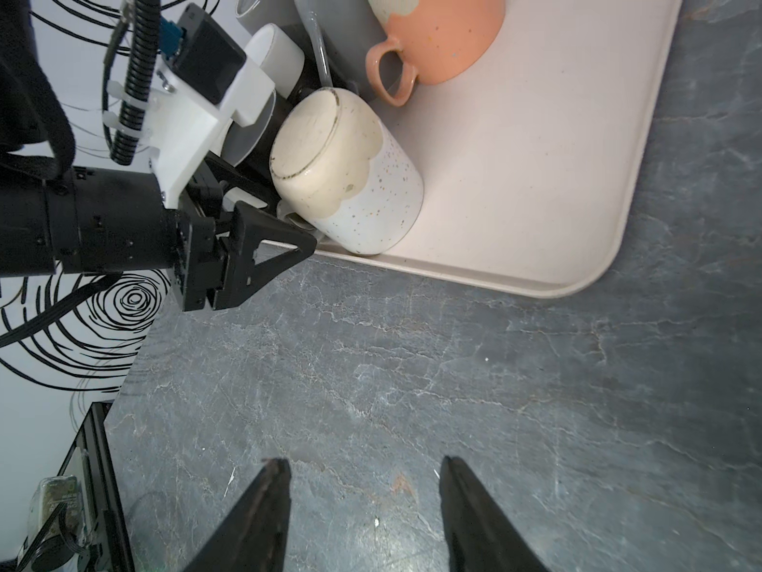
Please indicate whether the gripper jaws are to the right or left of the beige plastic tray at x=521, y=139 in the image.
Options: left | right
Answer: left
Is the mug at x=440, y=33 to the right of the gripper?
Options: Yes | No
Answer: Yes
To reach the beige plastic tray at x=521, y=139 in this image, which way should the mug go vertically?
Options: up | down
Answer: down
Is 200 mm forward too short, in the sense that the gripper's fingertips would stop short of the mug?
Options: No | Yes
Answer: Yes
